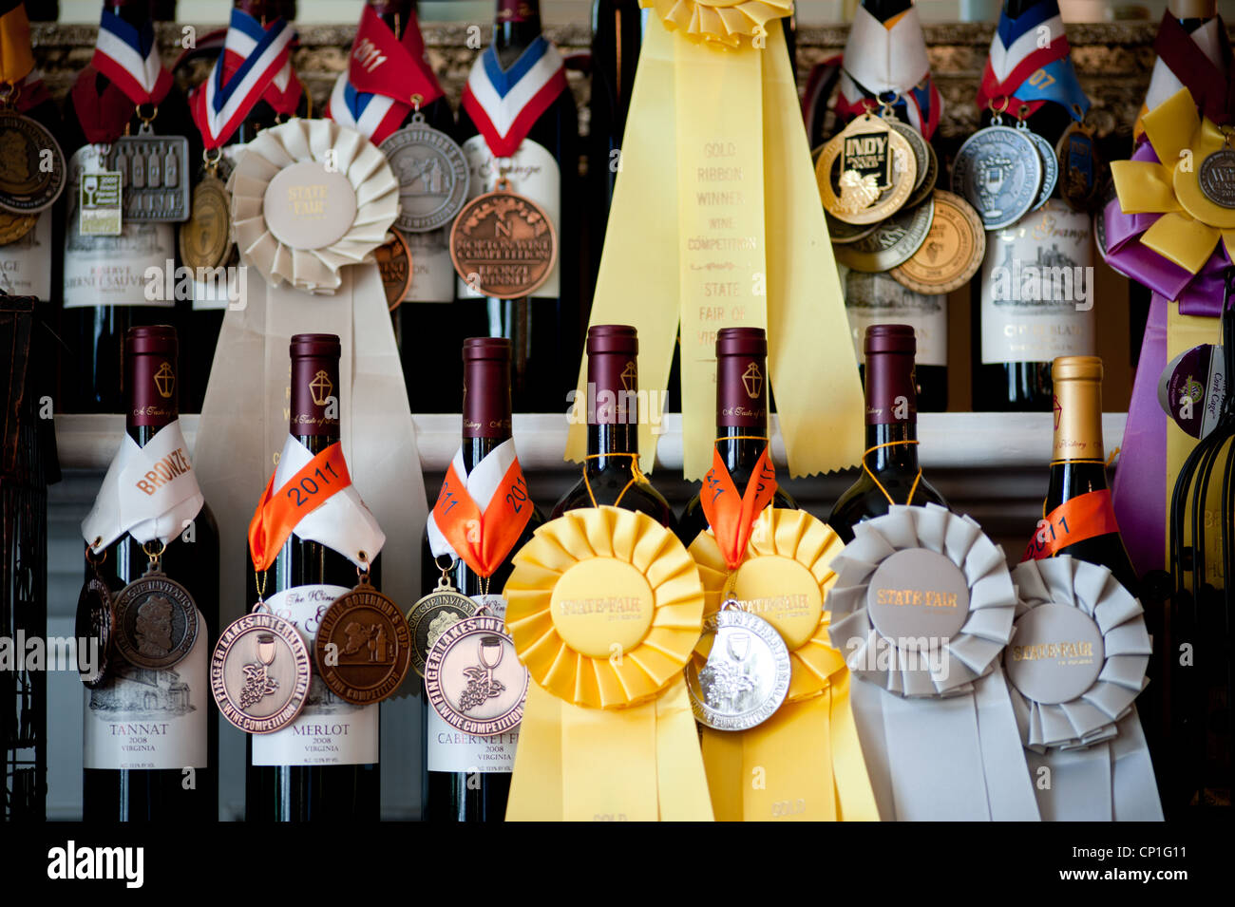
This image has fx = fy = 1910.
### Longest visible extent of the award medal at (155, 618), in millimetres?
71

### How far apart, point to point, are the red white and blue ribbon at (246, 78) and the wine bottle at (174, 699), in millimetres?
400

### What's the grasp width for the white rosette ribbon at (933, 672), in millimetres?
83

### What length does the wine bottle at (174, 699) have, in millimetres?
282

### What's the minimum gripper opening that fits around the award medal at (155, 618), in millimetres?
47

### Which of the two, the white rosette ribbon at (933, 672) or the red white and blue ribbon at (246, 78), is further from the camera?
red white and blue ribbon

